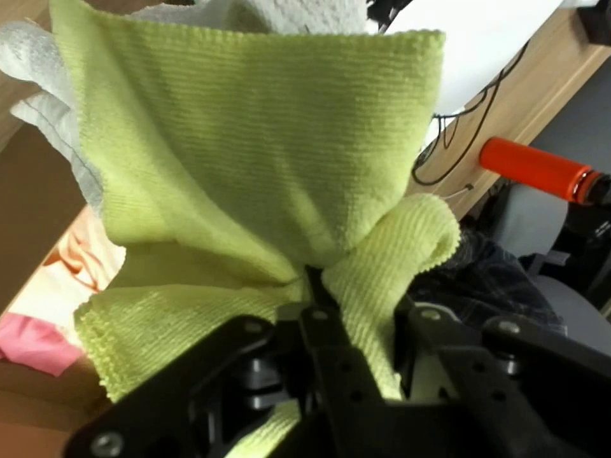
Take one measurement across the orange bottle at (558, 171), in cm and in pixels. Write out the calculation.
True span ≈ 8.0 cm
Edges: (550, 194), (563, 157)
Span in pixels = sqrt((563 - 550)^2 + (194 - 157)^2) = 39 px
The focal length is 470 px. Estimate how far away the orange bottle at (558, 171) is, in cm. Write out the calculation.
Distance from the camera = focal length * true span / span in pixels = 470 * 8.0 / 39 = 96.4 cm
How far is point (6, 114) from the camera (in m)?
0.542
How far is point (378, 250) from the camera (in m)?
0.143
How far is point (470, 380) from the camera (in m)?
0.093
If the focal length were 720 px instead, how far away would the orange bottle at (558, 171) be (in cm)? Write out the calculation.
Distance from the camera = focal length * true span / span in pixels = 720 * 8.0 / 39 = 147.7 cm
